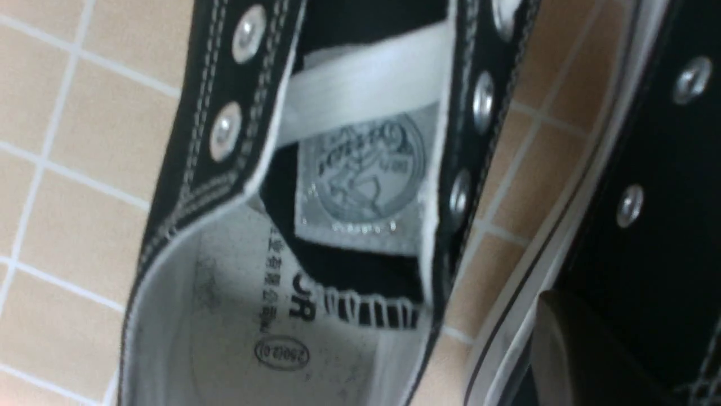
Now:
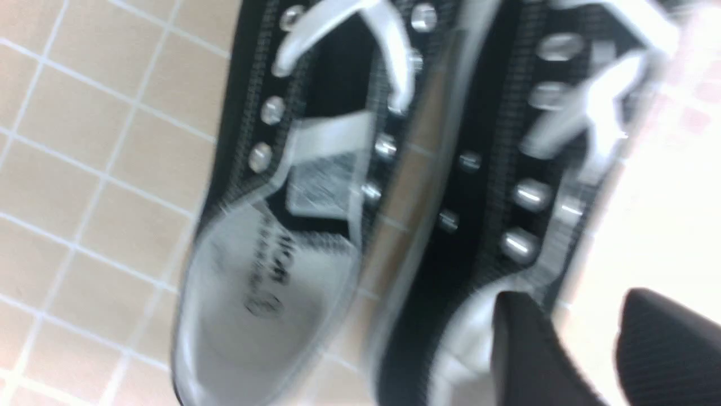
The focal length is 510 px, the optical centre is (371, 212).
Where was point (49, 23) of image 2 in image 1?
out of view
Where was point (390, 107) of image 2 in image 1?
[501, 17]
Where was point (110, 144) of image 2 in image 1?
[45, 113]
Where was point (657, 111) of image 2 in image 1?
out of view
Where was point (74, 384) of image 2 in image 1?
out of view
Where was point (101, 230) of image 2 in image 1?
[46, 240]
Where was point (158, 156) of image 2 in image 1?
[115, 129]
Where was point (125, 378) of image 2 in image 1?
out of view
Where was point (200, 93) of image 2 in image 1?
[169, 29]
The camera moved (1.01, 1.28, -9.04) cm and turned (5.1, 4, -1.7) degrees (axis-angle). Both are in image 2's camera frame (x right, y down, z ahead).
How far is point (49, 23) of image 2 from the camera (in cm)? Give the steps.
Same point in image 1: out of view, so can't triangulate
Depth ≈ 25.3 cm
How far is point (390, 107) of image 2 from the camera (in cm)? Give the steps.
Same point in image 1: (501, 17)
Lens distortion: small
With the camera's turn undone = (501, 17) rotated by (-5.1, -4, 1.7) degrees = (465, 73)
Parallax in x = 465 - 390 = 75 px
Pixels from centre = 465 - 371 = 94 px
Depth = (focal length * move right - pixels from centre * move ahead) / parallax = (510 * 1.01 - 94 * (-9.04)) / 75 = (515.1 - (-849.76)) / 75 = 1364.86 / 75 = 18.2 cm
